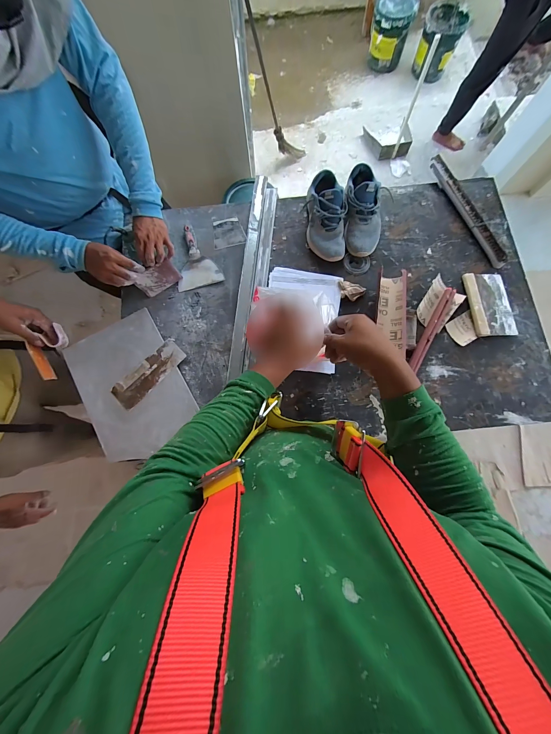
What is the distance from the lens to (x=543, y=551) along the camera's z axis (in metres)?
1.298

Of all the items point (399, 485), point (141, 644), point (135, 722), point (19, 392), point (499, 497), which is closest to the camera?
point (135, 722)

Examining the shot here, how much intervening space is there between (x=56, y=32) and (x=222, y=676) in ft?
3.043

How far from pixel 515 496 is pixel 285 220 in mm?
1692

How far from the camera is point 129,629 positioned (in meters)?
0.167

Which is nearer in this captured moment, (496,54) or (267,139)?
(496,54)

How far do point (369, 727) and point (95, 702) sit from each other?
142 mm

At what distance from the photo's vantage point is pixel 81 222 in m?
0.732

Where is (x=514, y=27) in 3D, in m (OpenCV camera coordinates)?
(1.234, -1.753, 1.383)

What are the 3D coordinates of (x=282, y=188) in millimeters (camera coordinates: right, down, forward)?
(55, -1331, 2004)

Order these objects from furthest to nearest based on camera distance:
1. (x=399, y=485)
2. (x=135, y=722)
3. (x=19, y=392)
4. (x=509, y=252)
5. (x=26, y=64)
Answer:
(x=509, y=252) → (x=19, y=392) → (x=26, y=64) → (x=399, y=485) → (x=135, y=722)

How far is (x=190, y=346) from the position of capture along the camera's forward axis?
77.8 cm

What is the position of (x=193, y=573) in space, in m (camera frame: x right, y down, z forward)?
(-0.061, 0.154, 0.200)

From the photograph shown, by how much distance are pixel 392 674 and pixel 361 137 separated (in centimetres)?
272.5

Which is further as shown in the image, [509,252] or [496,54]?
[496,54]

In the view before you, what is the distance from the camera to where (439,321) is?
0.755 metres

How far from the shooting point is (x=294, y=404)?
733 millimetres

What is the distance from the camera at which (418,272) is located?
0.811m

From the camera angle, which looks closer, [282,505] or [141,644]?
[141,644]

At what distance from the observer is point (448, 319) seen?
76.9cm

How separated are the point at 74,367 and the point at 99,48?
0.698m

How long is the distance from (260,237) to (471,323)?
664mm

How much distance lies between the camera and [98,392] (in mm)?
725
